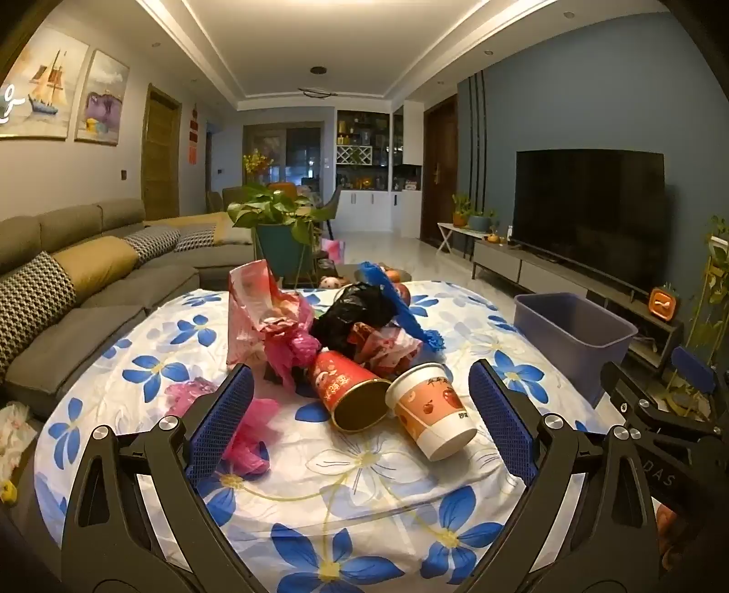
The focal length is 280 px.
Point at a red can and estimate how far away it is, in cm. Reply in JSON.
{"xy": [349, 388], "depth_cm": 24.6}
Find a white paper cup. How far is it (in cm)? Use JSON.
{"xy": [431, 418], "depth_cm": 22.1}
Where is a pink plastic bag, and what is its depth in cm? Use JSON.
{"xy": [248, 436], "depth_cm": 22.6}
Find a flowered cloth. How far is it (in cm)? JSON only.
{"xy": [365, 502], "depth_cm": 18.4}
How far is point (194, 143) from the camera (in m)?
3.130
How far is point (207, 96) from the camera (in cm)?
292.1
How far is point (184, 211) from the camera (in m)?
3.089
